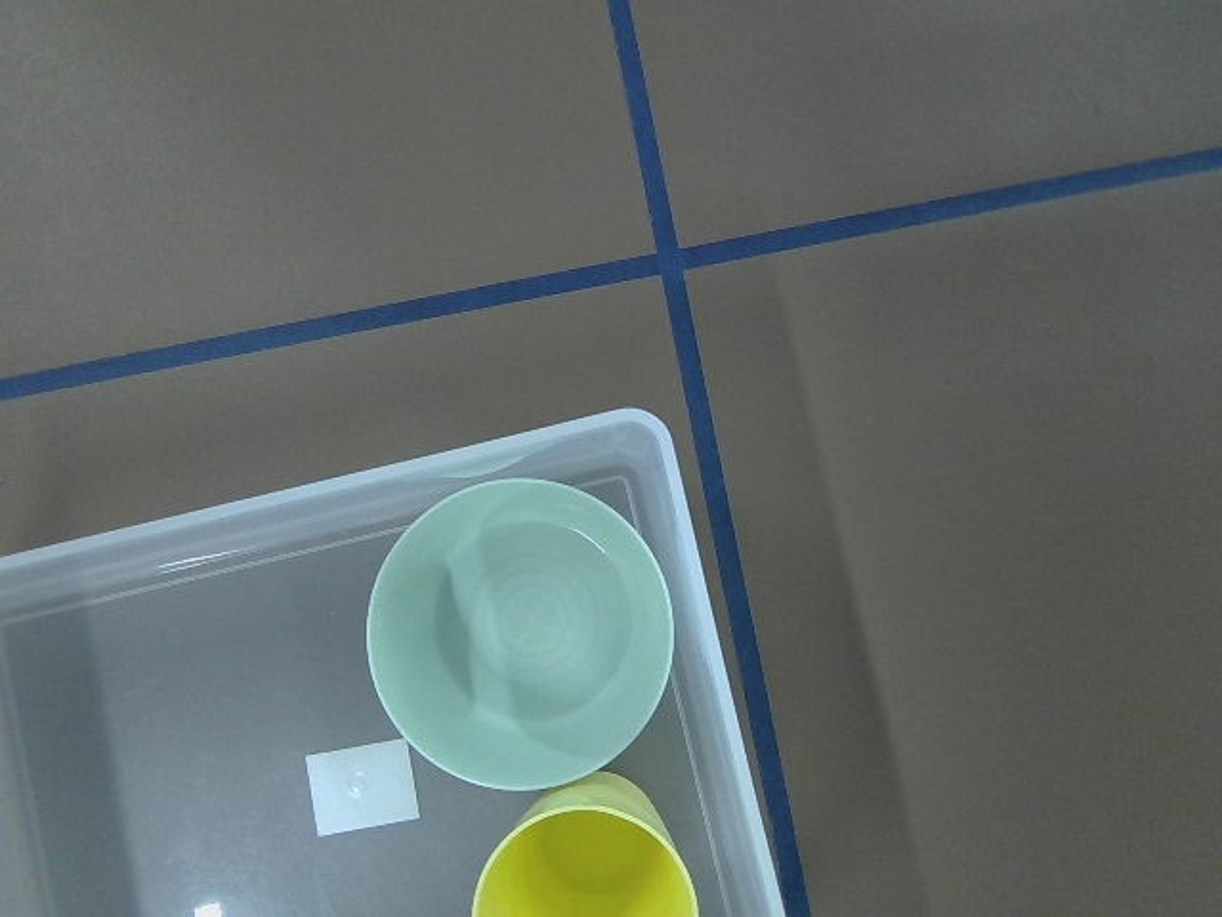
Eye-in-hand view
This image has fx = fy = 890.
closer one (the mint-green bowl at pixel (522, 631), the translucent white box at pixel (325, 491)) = translucent white box
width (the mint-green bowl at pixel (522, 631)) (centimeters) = 12
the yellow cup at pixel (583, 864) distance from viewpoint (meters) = 0.38
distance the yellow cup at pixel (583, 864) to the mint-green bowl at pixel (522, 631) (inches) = 4
